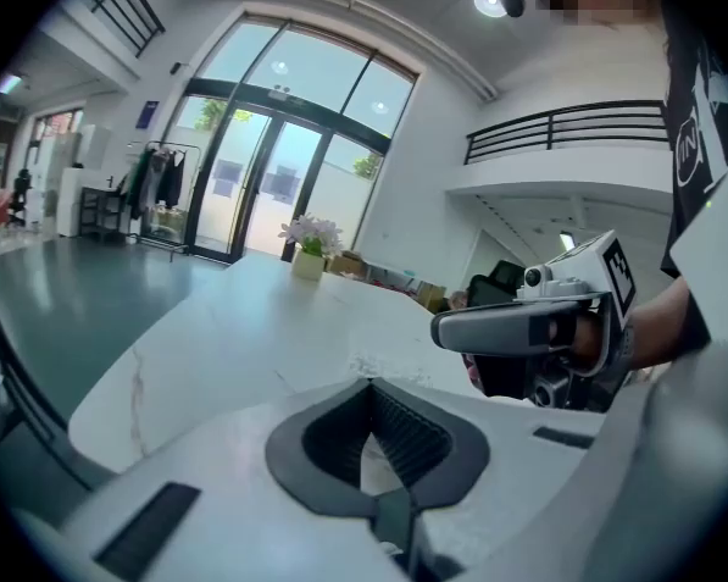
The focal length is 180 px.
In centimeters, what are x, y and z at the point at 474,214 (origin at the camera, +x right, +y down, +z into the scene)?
(227.5, -157.5, 327.1)

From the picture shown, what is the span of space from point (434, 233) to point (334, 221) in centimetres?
179.6

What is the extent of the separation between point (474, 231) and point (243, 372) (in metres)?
4.275

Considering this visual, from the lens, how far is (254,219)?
249.1 centimetres

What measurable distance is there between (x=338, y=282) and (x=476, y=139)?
13.292 feet

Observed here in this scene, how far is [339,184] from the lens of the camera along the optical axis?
2.716 meters

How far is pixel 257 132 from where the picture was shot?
2.007m

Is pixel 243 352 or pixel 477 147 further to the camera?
pixel 477 147

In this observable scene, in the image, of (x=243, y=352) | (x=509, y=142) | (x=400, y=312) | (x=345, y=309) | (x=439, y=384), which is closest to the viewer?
(x=243, y=352)

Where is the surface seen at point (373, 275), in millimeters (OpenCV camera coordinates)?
(140, -229, 2634)

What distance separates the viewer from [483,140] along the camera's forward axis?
2424 mm

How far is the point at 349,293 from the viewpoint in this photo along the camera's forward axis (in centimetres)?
58.5

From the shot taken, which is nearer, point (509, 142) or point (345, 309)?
point (345, 309)

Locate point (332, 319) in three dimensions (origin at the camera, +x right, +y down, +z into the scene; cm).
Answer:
(-6.5, 5.7, 37.0)

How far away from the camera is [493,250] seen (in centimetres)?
381.2

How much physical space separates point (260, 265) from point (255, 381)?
1.473ft

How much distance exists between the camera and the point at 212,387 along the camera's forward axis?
13.3 cm

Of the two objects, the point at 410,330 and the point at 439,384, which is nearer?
the point at 439,384

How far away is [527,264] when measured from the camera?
4219mm

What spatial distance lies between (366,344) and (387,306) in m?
0.287

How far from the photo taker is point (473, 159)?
2637 millimetres

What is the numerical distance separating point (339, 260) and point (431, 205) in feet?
6.320

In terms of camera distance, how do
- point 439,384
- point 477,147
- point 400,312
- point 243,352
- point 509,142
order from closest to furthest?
point 243,352 < point 439,384 < point 400,312 < point 509,142 < point 477,147
